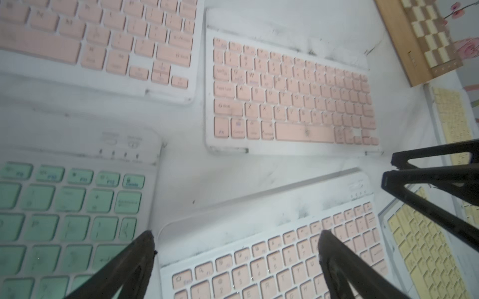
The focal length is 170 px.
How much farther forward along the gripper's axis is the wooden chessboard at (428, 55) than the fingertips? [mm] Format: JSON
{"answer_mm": 242}
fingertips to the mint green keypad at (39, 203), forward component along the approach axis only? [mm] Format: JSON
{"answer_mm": 18}
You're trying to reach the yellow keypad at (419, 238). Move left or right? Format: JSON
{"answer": "right"}
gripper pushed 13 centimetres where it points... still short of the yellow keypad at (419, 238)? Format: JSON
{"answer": false}
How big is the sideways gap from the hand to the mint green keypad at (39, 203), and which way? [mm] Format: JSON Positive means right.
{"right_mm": -127}
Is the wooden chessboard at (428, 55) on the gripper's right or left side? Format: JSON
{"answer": "right"}
